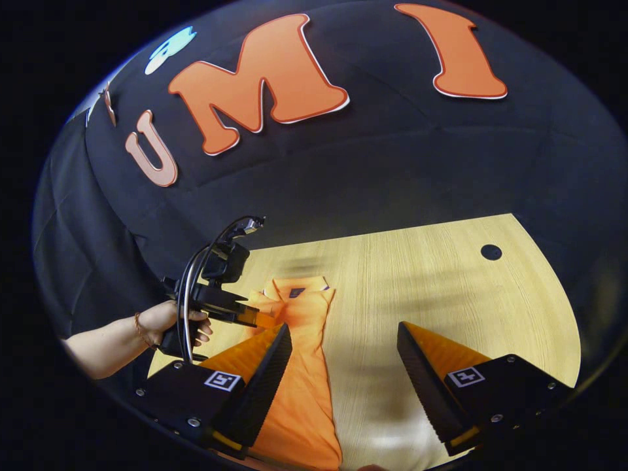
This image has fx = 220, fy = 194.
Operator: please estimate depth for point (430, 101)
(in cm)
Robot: 26.3 cm
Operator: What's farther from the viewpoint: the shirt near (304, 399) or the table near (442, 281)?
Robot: The table
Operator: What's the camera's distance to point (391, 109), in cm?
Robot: 30.1 cm
